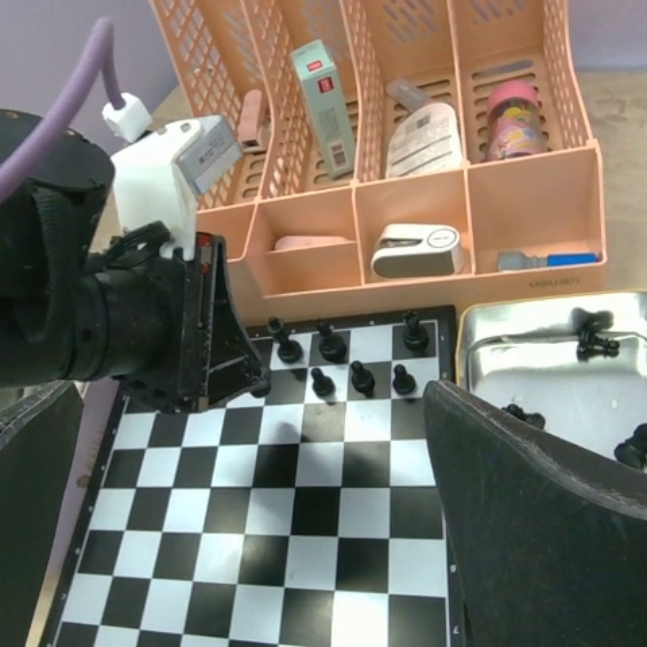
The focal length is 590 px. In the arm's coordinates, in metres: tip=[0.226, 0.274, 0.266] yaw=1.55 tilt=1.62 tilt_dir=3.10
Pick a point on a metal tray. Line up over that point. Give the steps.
Metal tray: at (596, 396)
Going straight down, the gripper lands at: (416, 630)
Offset right in the picture ≈ 0.134 m
Offset up in the picture ≈ 0.125 m
Picture right, in the arm's axes = (cos(yaw), sin(yaw)) = (cos(1.55), sin(1.55)) = (0.021, 1.000)
Picture up, in the arm's axes = (-sin(yaw), cos(yaw)) = (-1.000, 0.021)
Move = offset right × picture right + offset up × picture up = 0.134 × (0.021, 1.000) + 0.125 × (-1.000, 0.021) = (-0.122, 0.137) m
Target = tip + move = (0.226, 0.274) + (-0.122, 0.137) = (0.104, 0.411) m
Distance to move = √((-0.122)² + 0.137²) = 0.183 m
Already lined up (within 0.02 m)? 0.183 ≥ 0.02, so no
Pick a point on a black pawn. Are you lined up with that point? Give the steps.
Black pawn: at (290, 353)
Going straight down, the gripper lands at: (416, 630)
Offset right in the picture ≈ -0.058 m
Offset up in the picture ≈ 0.199 m
Picture right, in the arm's axes = (cos(yaw), sin(yaw)) = (cos(1.55), sin(1.55)) = (0.021, 1.000)
Picture up, in the arm's axes = (-sin(yaw), cos(yaw)) = (-1.000, 0.021)
Move = offset right × picture right + offset up × picture up = -0.058 × (0.021, 1.000) + 0.199 × (-1.000, 0.021) = (-0.200, -0.054) m
Target = tip + move = (0.226, 0.274) + (-0.200, -0.054) = (0.026, 0.220) m
Distance to move = √((-0.200)² + (-0.054)²) = 0.207 m
Lined up (within 0.02 m)? 0.207 ≥ 0.02, so no
